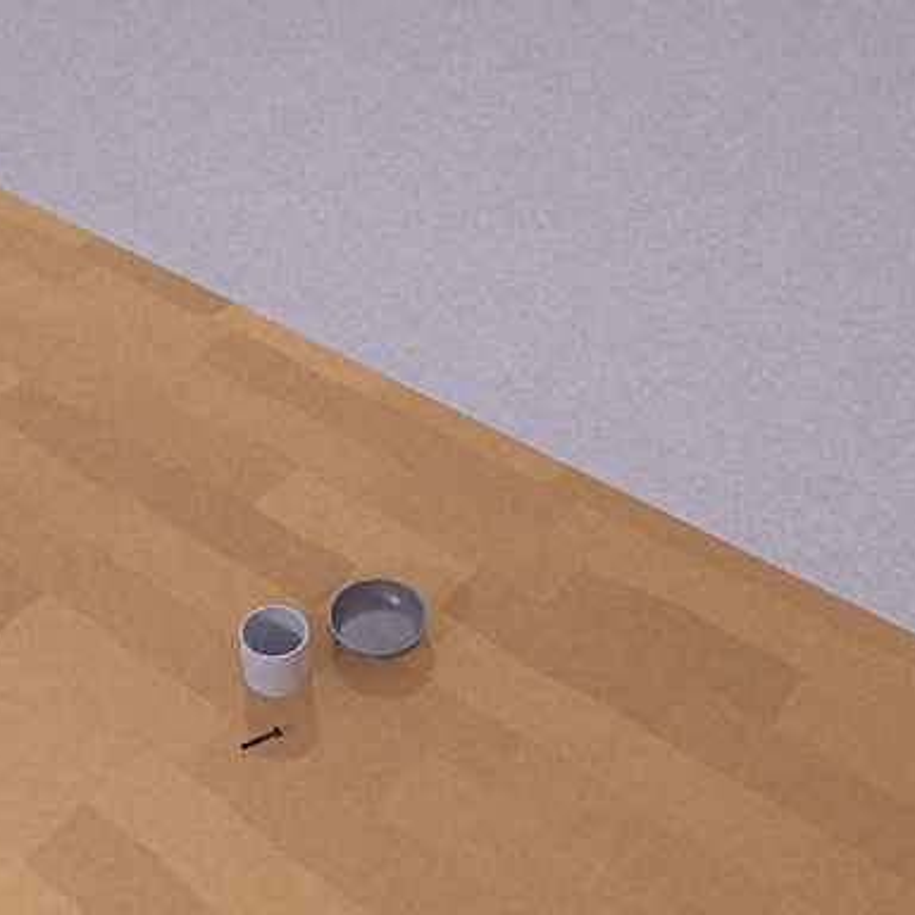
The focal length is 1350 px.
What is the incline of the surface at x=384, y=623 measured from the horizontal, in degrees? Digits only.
0

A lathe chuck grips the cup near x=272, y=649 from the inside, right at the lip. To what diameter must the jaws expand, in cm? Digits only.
4

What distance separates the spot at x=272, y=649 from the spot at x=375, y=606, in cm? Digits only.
8

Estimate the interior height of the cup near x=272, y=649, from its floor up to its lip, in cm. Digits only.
4

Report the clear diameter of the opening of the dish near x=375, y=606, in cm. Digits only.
7

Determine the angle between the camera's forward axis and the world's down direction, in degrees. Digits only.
48

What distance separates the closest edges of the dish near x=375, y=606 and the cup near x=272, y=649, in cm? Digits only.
2

